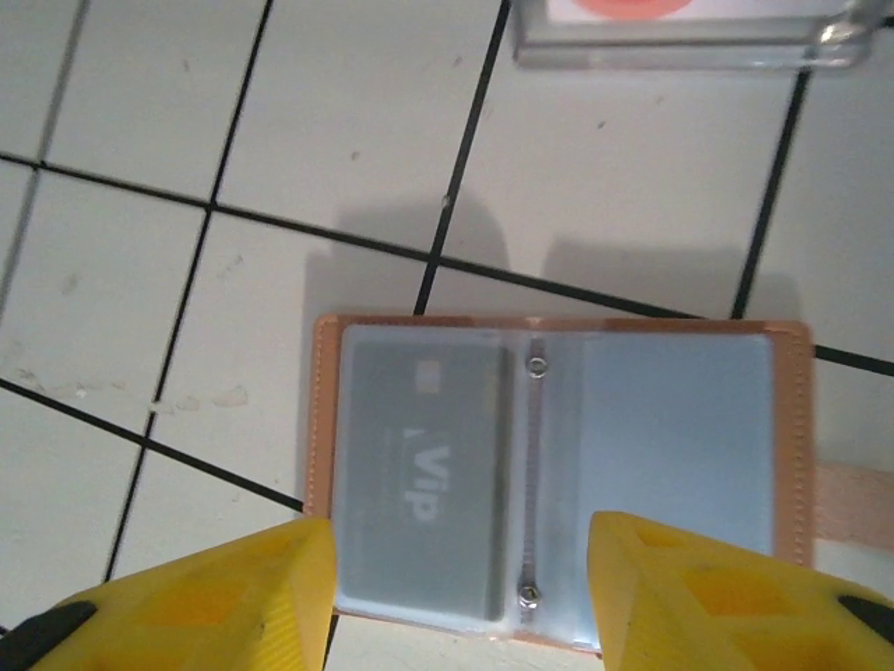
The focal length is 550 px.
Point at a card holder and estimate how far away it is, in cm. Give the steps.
Location: (472, 439)
Edges: (308, 480), (812, 487)
Apparent size = √((812 - 308)² + (487 - 480)²) = 504 px
True size ≈ 16.0 cm
Depth = focal length × true size / apparent size = 550 × 16.0 / 504 = 17.5 cm
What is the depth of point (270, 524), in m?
0.206
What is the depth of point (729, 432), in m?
0.162
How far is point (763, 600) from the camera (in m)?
0.066
